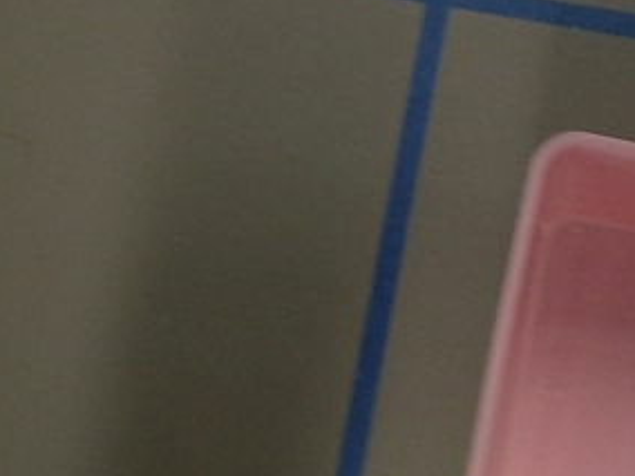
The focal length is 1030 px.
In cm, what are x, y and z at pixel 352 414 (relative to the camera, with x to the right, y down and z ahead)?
(1.4, 7.0, 41.2)

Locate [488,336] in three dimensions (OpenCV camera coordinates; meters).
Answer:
(0.068, 0.039, 0.406)

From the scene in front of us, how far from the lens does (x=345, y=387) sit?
0.413 meters

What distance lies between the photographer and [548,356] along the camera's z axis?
1.311 feet

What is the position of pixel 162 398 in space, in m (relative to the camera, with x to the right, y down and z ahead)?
(-0.061, 0.064, 0.425)

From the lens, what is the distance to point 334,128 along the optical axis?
42.6 centimetres

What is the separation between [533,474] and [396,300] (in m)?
0.087

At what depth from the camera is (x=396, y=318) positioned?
41.3cm

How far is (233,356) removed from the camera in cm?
42.2

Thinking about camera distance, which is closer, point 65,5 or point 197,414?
point 197,414

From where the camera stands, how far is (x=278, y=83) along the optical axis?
432 millimetres

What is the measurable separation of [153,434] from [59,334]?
0.185ft

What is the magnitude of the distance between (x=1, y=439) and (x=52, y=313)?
0.054 metres

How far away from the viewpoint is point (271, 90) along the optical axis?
43.2 centimetres

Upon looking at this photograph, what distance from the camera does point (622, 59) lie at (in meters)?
0.410

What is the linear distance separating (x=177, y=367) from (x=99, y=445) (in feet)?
0.143

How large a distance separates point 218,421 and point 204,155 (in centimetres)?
10.8

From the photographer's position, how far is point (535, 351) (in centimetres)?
40.0

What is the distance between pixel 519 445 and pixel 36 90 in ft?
0.809
